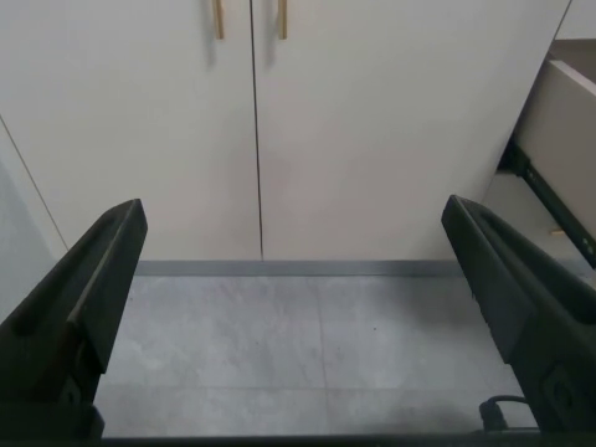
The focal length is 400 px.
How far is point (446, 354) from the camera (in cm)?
81.4
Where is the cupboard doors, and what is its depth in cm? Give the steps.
Position in the image: (369, 112)
Edge pixels: (257, 129), (510, 129)
Apparent size = 510 - 257 = 253 px
Real size: about 40.6 cm
Distance from the camera = focal length * real size / apparent size = 400 * 40.6 / 253 = 64.2 cm
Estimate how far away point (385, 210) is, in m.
0.76
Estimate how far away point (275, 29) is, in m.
0.54
